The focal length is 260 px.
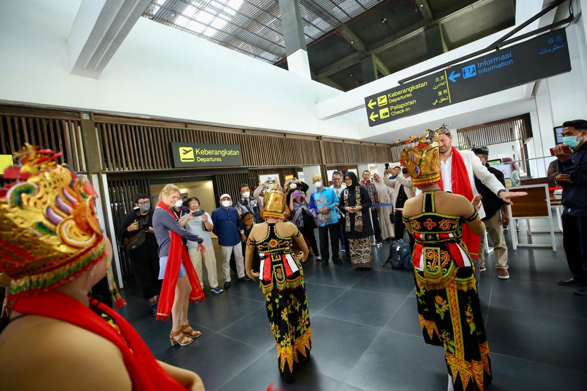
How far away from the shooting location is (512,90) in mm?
7395

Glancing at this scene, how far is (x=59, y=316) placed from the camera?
59cm

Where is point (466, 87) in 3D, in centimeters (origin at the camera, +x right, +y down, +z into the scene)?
(305, -191, 452)

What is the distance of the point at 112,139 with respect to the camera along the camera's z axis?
4562 mm

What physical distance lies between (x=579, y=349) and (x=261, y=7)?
990cm

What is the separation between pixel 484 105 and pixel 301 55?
19.4 feet

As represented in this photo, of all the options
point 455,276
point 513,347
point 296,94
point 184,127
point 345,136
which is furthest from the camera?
point 345,136

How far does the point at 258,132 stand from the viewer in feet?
23.5

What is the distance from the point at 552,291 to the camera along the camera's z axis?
2713 mm

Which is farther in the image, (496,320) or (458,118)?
(458,118)

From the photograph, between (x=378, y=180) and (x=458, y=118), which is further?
(x=458, y=118)

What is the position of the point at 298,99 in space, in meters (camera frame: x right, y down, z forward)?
(0.17, -3.01, 8.07)

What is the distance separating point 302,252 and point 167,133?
14.2ft

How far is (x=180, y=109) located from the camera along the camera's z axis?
209 inches

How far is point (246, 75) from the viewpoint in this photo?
6609 millimetres

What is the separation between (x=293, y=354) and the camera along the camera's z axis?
2.04 m

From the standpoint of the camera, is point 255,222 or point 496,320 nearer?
point 496,320

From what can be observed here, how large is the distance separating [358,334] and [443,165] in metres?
1.78

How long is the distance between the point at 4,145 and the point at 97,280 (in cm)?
452

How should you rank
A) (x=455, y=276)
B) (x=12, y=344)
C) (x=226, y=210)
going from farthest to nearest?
(x=226, y=210)
(x=455, y=276)
(x=12, y=344)

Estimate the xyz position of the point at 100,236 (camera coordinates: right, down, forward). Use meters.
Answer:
(-0.56, 0.12, 0.74)

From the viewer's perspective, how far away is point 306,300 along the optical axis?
2.21 m

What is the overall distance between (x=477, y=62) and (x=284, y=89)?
4.73 m
